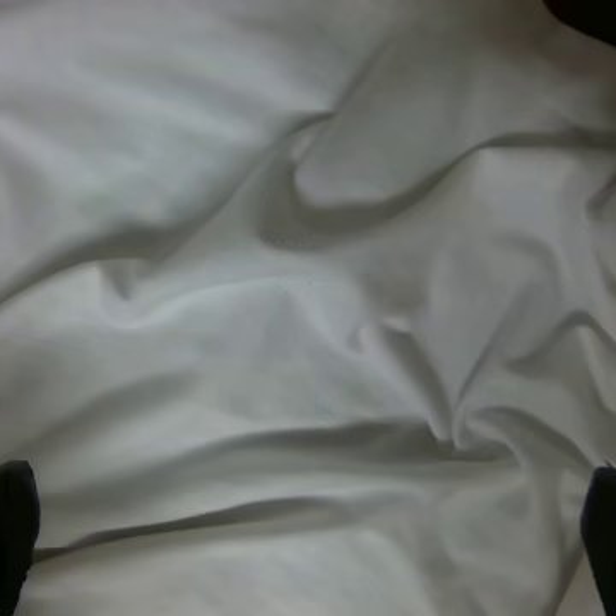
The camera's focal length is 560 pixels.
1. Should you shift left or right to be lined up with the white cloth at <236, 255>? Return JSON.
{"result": "left"}
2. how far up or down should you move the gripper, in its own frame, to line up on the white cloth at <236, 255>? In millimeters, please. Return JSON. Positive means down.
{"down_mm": -2}
